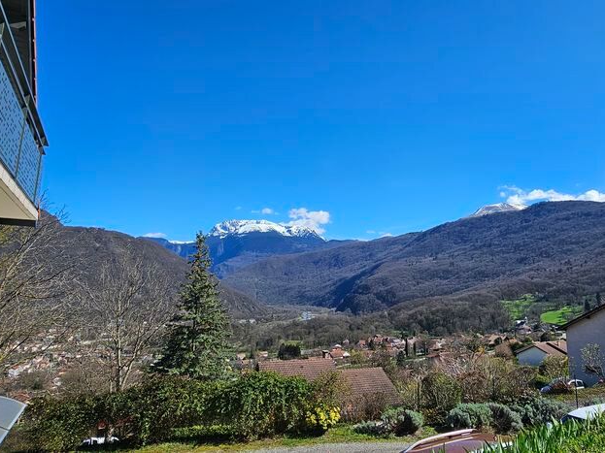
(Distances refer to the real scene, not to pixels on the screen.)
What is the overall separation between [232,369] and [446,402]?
1297 centimetres

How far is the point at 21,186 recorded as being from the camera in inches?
191

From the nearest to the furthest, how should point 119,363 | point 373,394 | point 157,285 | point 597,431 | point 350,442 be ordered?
point 597,431 < point 350,442 < point 373,394 < point 119,363 < point 157,285

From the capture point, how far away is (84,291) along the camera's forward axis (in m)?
21.8

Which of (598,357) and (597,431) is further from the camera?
(598,357)

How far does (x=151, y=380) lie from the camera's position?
1467 centimetres

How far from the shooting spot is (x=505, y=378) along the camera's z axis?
52.8ft

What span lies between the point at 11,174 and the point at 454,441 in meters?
7.69

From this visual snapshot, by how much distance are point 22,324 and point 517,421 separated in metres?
16.2

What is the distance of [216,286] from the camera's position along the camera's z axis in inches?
984

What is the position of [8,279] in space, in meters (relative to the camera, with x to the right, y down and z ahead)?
(-9.42, 1.73, 15.07)

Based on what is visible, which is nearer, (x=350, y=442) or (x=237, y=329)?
(x=350, y=442)

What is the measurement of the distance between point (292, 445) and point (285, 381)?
80.2 inches

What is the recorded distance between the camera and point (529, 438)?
503 cm

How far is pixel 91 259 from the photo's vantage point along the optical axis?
22.1 meters

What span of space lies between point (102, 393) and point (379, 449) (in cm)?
876

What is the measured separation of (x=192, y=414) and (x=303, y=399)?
3.49m

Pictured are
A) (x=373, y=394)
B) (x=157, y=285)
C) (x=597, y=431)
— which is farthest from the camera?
(x=157, y=285)

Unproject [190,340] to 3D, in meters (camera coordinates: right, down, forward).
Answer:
(-5.54, 5.84, 22.64)

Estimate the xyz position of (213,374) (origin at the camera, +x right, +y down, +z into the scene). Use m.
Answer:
(-4.31, 7.41, 22.00)

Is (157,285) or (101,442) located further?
(157,285)

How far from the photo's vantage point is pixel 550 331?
6363 cm

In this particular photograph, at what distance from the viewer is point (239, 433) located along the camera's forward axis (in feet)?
44.9
